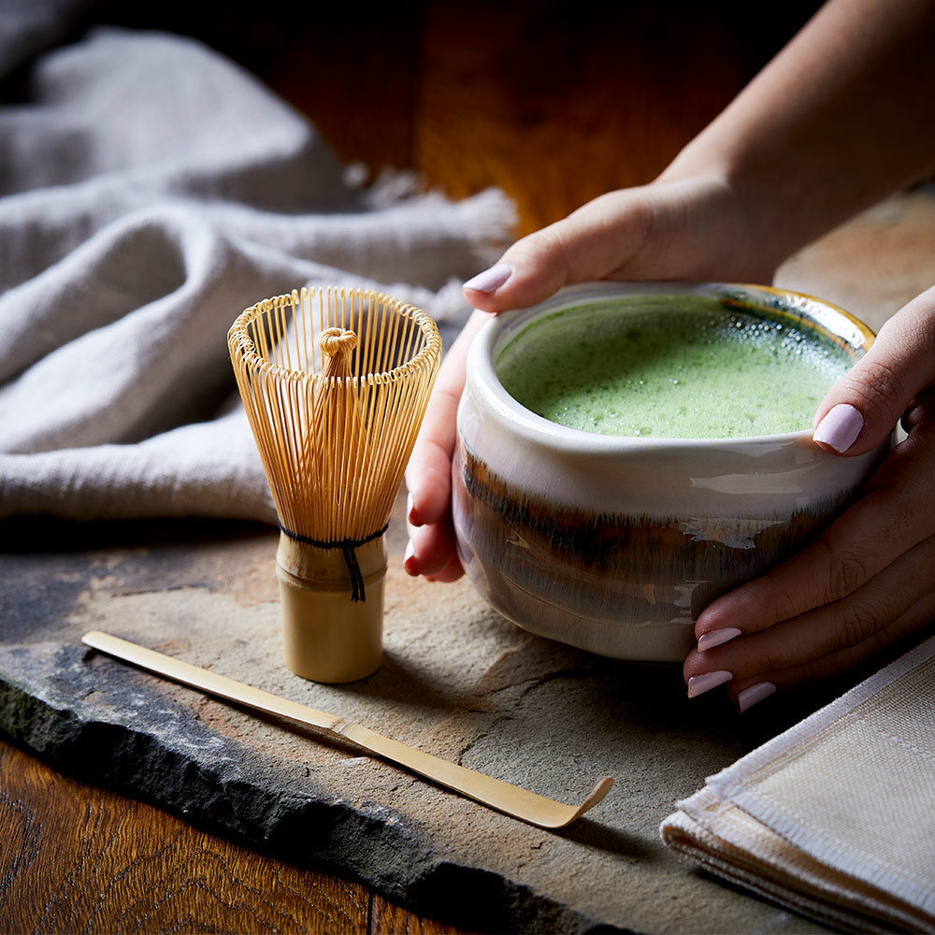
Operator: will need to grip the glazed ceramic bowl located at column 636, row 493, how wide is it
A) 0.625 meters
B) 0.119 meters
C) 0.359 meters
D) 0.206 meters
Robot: B
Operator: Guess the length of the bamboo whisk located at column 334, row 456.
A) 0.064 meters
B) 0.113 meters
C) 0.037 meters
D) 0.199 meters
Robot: B
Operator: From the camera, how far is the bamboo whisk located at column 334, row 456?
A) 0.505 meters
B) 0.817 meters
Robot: A
